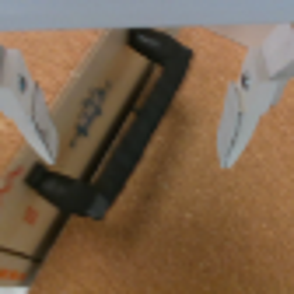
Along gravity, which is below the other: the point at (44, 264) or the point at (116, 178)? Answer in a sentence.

Of the point at (44, 264) and the point at (116, 178), the point at (44, 264) is lower.

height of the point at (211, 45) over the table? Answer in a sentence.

The point at (211, 45) is 0.000 m above the table.

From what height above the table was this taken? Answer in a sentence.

The camera is 0.502 m above the table.

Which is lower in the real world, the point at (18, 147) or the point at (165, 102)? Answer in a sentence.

The one that's lower is the point at (165, 102).

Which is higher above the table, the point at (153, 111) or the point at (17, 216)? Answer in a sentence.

The one that's higher is the point at (153, 111).

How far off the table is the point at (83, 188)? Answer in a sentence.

The point at (83, 188) is 0.162 m above the table.

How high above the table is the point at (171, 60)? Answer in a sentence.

Measured up from the table, the point at (171, 60) is at 0.162 m.

